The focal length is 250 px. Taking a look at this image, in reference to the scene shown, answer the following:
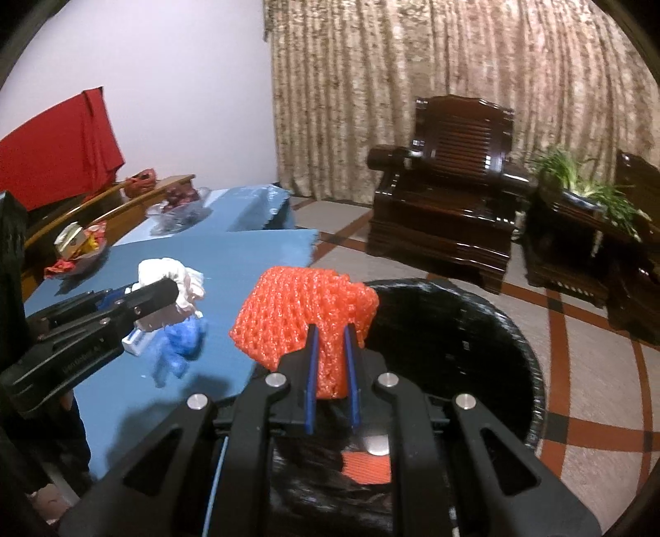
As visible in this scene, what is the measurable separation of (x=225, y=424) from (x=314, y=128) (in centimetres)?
251.4

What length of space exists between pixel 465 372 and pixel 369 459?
225 mm

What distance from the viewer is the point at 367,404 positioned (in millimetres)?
70

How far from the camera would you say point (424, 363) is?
14.93 inches

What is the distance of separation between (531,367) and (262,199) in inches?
41.50

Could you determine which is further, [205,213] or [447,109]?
[447,109]

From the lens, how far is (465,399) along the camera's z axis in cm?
6.5

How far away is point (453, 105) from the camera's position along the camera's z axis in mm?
1300

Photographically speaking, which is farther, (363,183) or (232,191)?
(363,183)

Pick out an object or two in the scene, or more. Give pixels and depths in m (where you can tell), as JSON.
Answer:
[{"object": "black bin", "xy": [474, 331], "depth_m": 0.308}, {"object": "orange net", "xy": [305, 318]}]

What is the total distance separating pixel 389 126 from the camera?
1817 mm

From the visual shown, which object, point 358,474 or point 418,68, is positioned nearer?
point 358,474

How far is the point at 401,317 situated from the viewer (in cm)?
37.5

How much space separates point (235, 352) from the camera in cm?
32.1

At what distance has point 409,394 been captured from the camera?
0.07 metres

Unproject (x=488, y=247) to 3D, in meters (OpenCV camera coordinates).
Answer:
(0.749, -0.108, 1.039)

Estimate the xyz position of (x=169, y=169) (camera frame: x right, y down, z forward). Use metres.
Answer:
(-1.301, -0.810, 1.614)

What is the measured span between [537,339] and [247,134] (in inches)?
107.57
